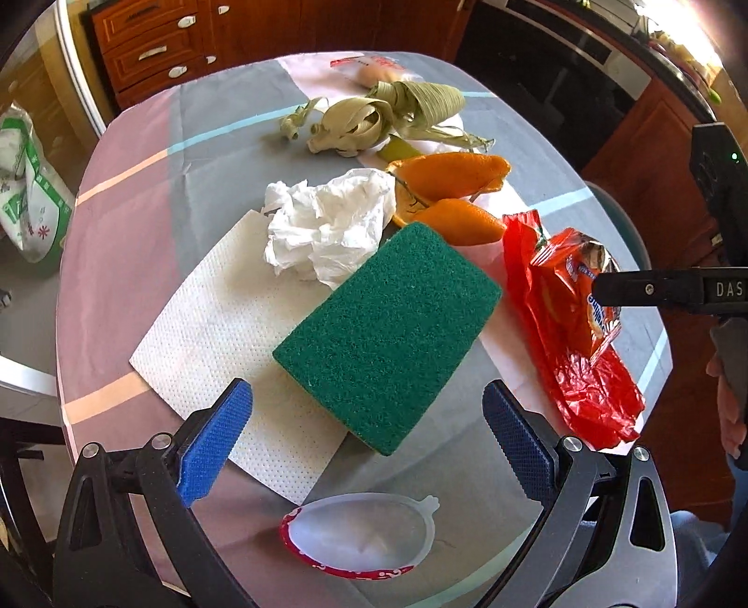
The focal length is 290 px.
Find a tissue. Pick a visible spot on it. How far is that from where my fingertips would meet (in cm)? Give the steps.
Where the fingertips would meet: at (365, 379), depth ≈ 13.1 cm
Tissue: at (323, 231), depth ≈ 15.0 cm
Forward = object depth - fingertip depth = 15.0 - 13.1 = 1.9 cm
Right of the fingertips ≈ -2.2 cm
Down from the fingertips ≈ -7.4 cm
Total distance = √(forward² + right² + down²) = √(1.9² + (-2.2)² + (-7.4)²) = 8.0 cm
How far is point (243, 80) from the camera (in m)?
0.260
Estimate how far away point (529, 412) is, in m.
0.081
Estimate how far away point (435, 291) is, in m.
0.146
